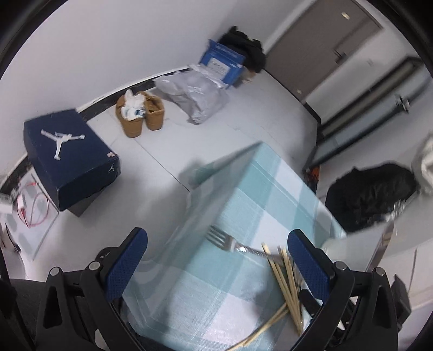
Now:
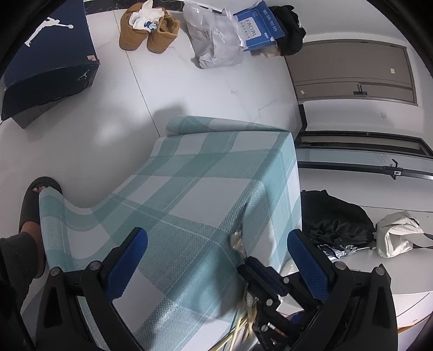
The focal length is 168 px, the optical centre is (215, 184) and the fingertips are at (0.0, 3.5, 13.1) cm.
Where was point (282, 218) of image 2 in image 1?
[287, 209]
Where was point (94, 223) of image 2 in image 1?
[154, 265]
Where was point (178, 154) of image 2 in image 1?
[201, 198]
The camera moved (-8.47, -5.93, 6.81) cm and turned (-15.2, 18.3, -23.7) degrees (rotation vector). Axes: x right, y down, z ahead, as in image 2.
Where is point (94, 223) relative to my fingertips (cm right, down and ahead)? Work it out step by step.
Same point in image 1: (154, 265)
Lens distortion: noticeable, but triangulation still works here
With the camera's turn undone = (154, 265) rotated by (15.2, -18.3, 23.7) degrees = (67, 181)
Disparity in y = 181 - 223 = -42 px
Pixels from centre = 181 - 184 = -3 px
Depth = (focal length * move down - pixels from centre * move ahead) / disparity = (168 * (-5.93) - (-3) * 6.81) / (-42) = (-996.24 - (-20.43)) / (-42) = -975.81 / (-42) = 23.2 cm
Right of the camera ~ -21.2 cm
Down from the camera ~ 6.8 cm
Offset = (right, down, depth) - fingertips = (-21.2, 6.8, 23.2) - (0.0, 3.5, 13.1) = (-21.2, 3.3, 10.1) cm
Between the fingers? no
